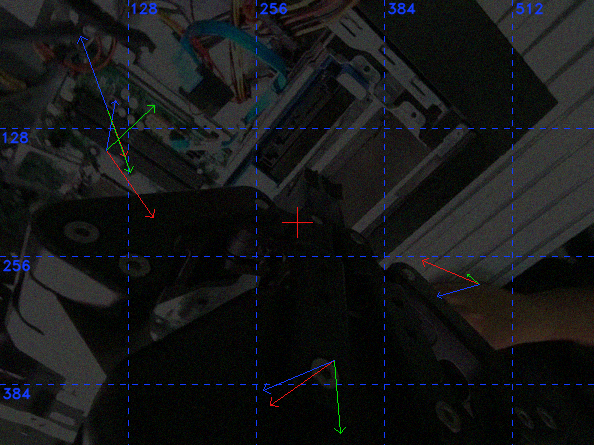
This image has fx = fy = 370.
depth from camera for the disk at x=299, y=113 about 20 centimetres
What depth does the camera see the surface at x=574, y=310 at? about 43 centimetres
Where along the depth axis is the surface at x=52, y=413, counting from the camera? about 32 centimetres
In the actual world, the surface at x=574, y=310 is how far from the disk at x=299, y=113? about 43 centimetres
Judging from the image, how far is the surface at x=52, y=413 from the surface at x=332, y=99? about 35 centimetres
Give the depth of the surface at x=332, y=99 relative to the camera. about 20 centimetres
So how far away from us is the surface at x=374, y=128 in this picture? about 36 centimetres
